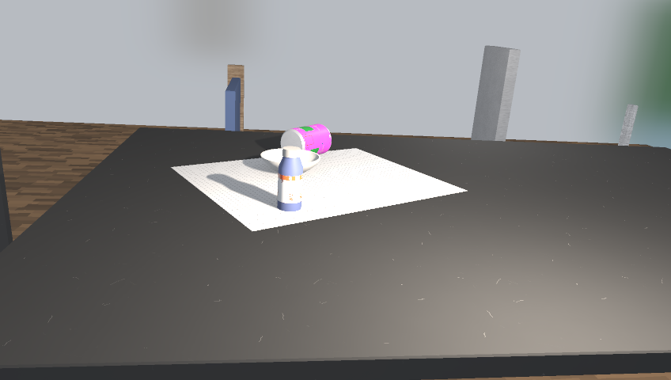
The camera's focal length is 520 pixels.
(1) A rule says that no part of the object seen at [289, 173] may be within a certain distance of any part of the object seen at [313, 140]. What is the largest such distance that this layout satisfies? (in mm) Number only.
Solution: 274
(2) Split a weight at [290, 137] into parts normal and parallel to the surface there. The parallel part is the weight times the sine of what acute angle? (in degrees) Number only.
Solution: 90
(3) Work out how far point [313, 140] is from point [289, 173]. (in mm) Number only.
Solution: 347
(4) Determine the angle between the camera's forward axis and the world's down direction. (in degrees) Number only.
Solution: 72
